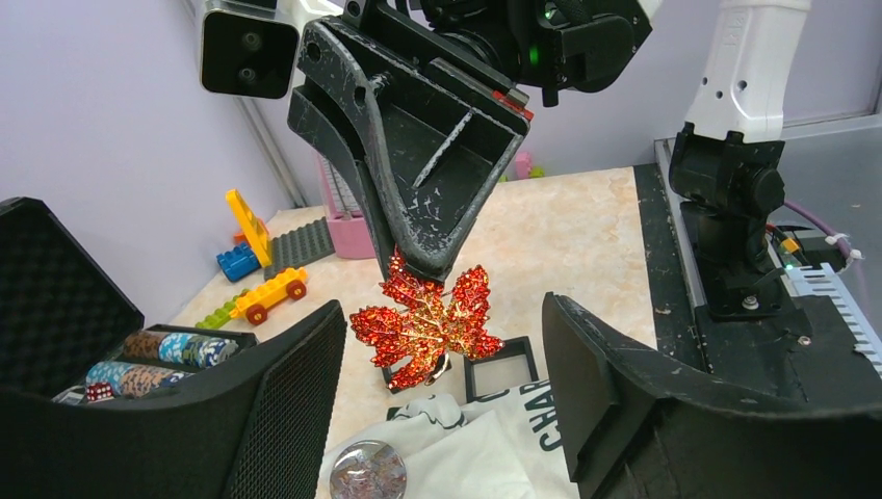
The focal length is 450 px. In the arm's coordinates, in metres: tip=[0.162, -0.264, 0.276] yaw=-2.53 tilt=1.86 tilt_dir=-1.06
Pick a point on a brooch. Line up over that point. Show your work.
Brooch: pixel (427, 324)
Where the gripper would land: (448, 308)
Offset right in the picture ≈ -0.005 m
Offset up in the picture ≈ -0.012 m
Picture right, in the arm's axes = (cos(yaw), sin(yaw)) = (cos(-2.53), sin(-2.53)) = (-0.819, -0.574)
Picture up, in the arm's axes = (-sin(yaw), cos(yaw)) = (0.574, -0.819)
Move = offset right × picture right + offset up × picture up = -0.005 × (-0.819, -0.574) + (-0.012) × (0.574, -0.819) = (-0.003, 0.013) m
Target = tip + move = (0.162, -0.264) + (-0.003, 0.013) = (0.159, -0.251) m
Distance to move = √((-0.003)² + 0.013²) = 0.013 m
Lined up already (within 0.02 m)? 0.013 < 0.02, so yes
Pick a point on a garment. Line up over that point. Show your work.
Garment: pixel (467, 447)
Where the gripper would land: (448, 308)
Offset right in the picture ≈ -0.042 m, after correcting for the viewing angle (in raw pixels, the point is right of the landing spot)
Offset up in the picture ≈ 0.067 m, after correcting for the viewing angle (in raw pixels, the point is below the landing spot)
Picture right, in the arm's axes = (cos(yaw), sin(yaw)) = (cos(-2.53), sin(-2.53)) = (-0.819, -0.574)
Picture up, in the arm's axes = (-sin(yaw), cos(yaw)) = (0.574, -0.819)
Move = offset right × picture right + offset up × picture up = -0.042 × (-0.819, -0.574) + 0.067 × (0.574, -0.819) = (0.073, -0.031) m
Target = tip + move = (0.162, -0.264) + (0.073, -0.031) = (0.235, -0.295) m
Distance to move = √(0.073² + (-0.031)²) = 0.079 m
Lined up already (within 0.02 m)? 0.079 ≥ 0.02, so no
